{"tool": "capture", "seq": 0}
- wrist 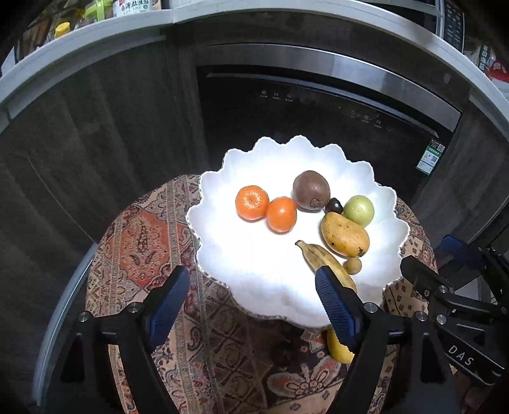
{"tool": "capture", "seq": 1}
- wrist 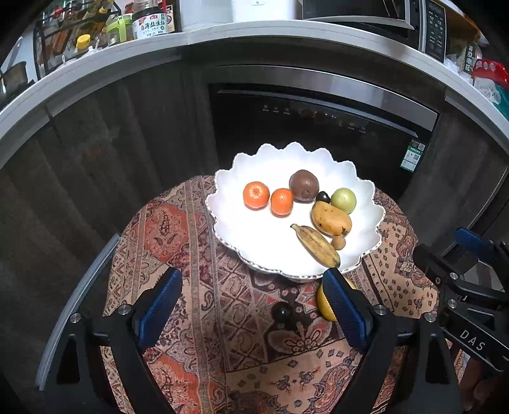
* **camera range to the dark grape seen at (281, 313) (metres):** 0.225
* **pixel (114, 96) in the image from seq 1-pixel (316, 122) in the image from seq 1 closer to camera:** pixel (114, 96) in the image from seq 1
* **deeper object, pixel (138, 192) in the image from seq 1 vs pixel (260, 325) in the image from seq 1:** pixel (138, 192) in the image from seq 1
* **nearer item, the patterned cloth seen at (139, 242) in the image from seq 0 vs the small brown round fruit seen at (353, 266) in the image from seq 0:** small brown round fruit
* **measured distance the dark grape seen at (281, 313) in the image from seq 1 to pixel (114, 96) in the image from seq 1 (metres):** 0.484
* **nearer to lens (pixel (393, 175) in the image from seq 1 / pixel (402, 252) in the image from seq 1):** pixel (402, 252) in the image from seq 1
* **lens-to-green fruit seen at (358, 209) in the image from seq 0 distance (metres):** 0.241
